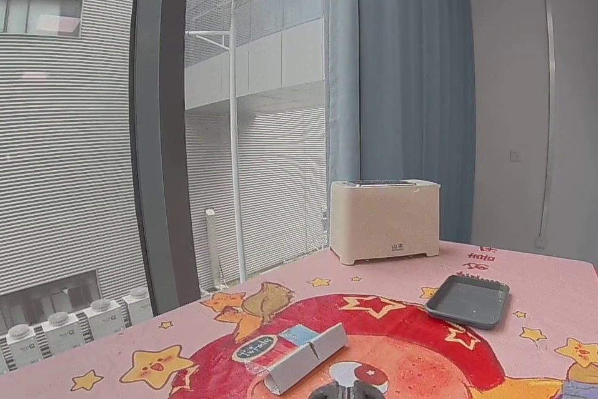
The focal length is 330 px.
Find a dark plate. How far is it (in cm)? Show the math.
Location: (475, 302)
Edge pixels: (435, 292), (504, 308)
Size in pixels = sqrt((504 - 435)^2 + (308 - 292)^2) = 71 px
Physical size ≈ 11.0 cm
Depth = focal length * physical size / size in pixels = 330 * 11.0 / 71 = 51.1 cm
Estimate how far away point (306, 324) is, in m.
0.433
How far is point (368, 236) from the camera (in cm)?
66.1
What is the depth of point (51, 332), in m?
0.610
